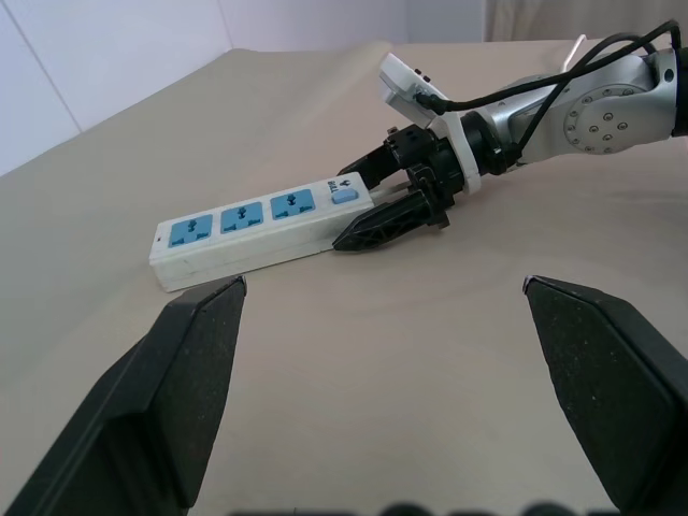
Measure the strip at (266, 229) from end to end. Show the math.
Actual span: about 17.7 cm
Opposite edges: (148, 261), (373, 202)
Span in pixels = sqrt((373 - 148)^2 + (261 - 202)^2) = 233 px
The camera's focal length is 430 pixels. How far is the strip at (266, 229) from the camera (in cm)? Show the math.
Depth = focal length * actual span / span in pixels = 430 * 17.7 / 233 = 32.7 cm
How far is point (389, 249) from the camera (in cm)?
33.4
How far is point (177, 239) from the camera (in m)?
0.33
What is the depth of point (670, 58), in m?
0.26
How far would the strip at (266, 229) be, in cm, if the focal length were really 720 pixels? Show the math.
Depth = focal length * actual span / span in pixels = 720 * 17.7 / 233 = 54.7 cm
